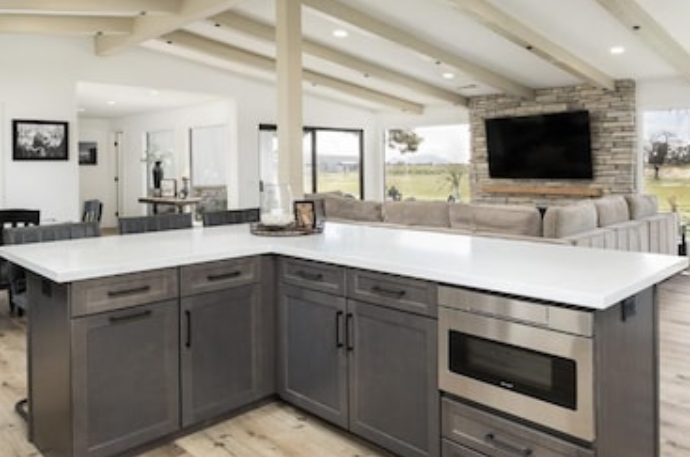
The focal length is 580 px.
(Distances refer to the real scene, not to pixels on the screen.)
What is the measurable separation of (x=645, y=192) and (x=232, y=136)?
251 inches

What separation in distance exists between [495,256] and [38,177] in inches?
263

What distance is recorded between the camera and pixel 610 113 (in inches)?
313

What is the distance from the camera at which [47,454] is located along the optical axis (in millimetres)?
2835

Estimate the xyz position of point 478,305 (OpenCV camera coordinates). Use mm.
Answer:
(495, 278, 2137)

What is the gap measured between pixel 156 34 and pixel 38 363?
4.57 metres

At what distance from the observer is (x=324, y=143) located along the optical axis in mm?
10922

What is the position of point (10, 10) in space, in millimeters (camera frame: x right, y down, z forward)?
(-2983, -1967, 5247)

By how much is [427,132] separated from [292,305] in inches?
332

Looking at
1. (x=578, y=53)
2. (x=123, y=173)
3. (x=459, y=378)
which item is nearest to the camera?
(x=459, y=378)

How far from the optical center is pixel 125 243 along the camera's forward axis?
3141 mm

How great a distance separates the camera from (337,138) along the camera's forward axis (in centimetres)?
1114

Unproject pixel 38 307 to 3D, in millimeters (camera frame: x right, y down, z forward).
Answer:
(-1368, 342, 2767)

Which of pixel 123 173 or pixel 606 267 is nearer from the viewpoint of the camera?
pixel 606 267

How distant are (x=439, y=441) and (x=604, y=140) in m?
6.96

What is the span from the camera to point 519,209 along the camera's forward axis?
4.60 m

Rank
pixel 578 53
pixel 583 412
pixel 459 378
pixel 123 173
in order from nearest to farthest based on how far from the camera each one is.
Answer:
pixel 583 412, pixel 459 378, pixel 578 53, pixel 123 173

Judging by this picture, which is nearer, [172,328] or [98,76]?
[172,328]

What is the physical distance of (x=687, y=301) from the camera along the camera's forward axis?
17.9ft

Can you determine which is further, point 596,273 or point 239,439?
point 239,439

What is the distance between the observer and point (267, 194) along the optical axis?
3537 millimetres

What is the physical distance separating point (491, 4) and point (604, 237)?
242cm

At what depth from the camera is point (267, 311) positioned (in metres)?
3.10
